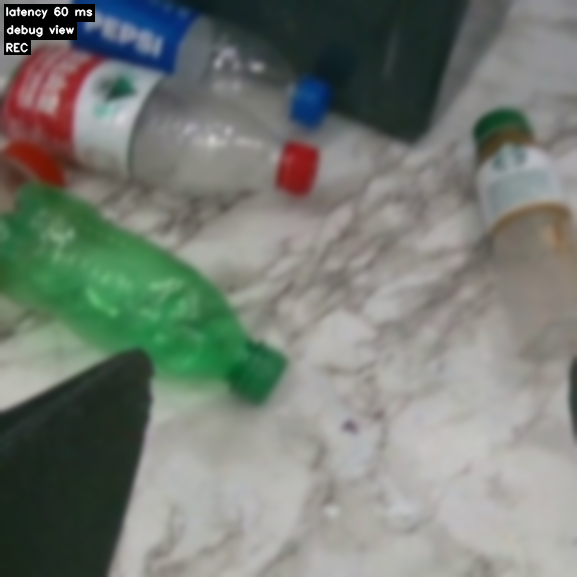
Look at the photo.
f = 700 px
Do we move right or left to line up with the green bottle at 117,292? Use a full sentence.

From the hand's current position, the green bottle at 117,292 is to the left.

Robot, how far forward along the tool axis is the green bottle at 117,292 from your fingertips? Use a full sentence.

Ignoring sideways offset, the green bottle at 117,292 is ahead of the fingertips along the gripper's pointing direction by 0.132 m.

